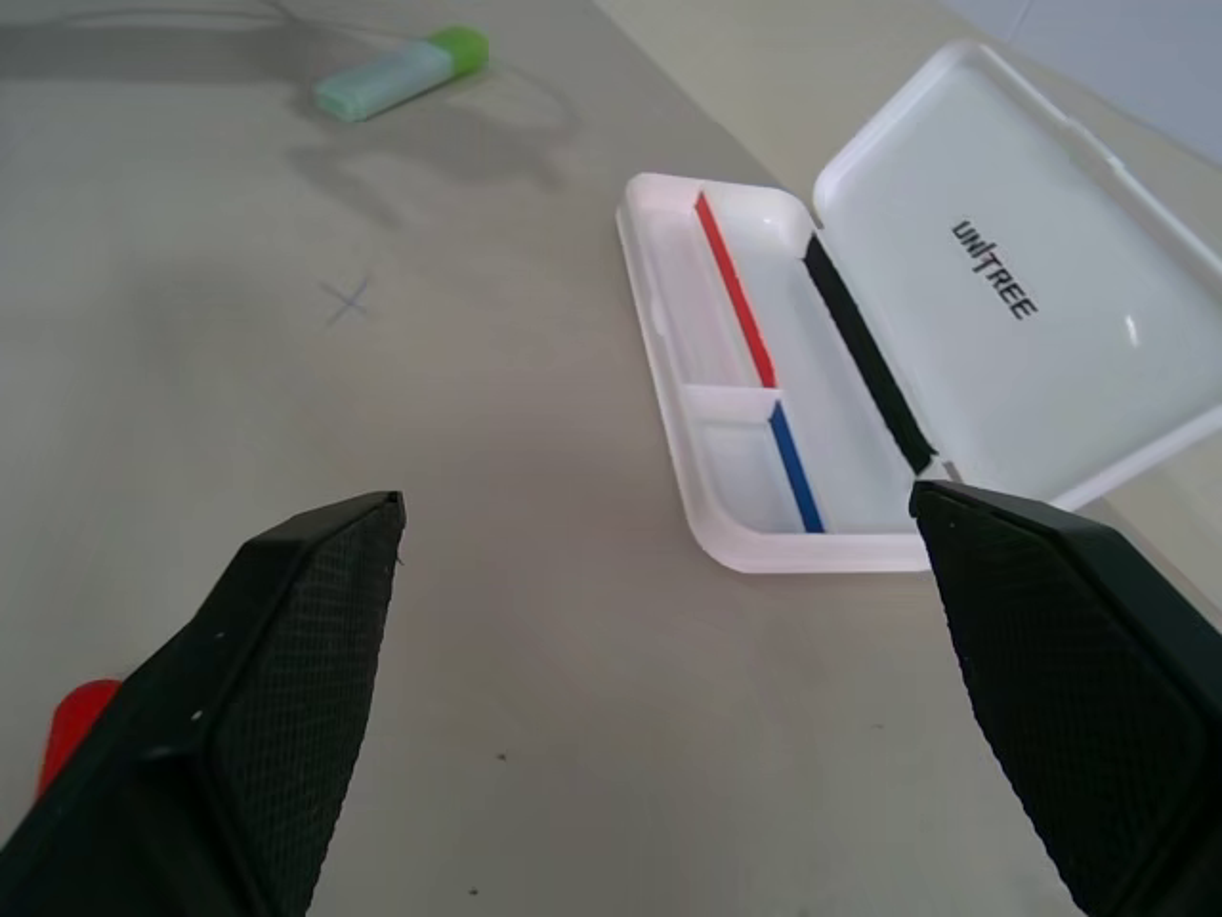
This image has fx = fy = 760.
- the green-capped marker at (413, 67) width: 1.0 in
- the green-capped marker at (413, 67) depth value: 15.1 in
